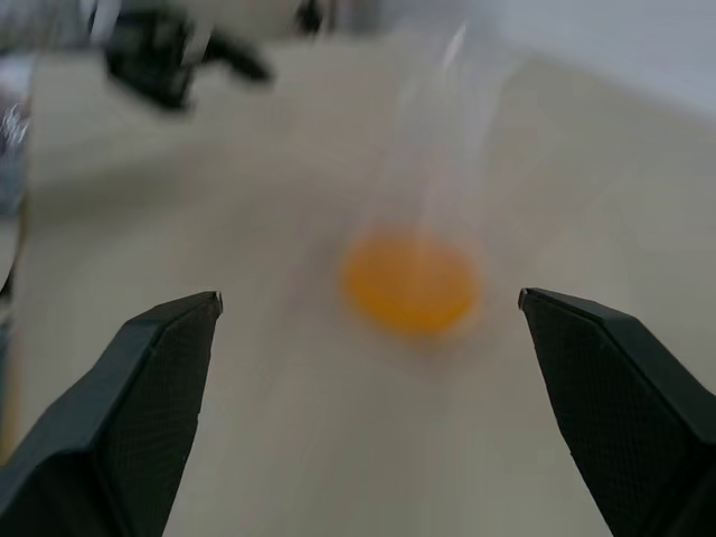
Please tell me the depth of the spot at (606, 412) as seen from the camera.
About 6.9 cm.
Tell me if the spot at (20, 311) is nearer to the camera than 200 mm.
No.
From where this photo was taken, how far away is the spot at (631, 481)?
About 6.5 cm.
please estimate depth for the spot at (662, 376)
About 6.2 cm.
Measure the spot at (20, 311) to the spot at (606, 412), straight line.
About 31.3 cm.
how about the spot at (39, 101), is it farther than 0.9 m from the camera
No.
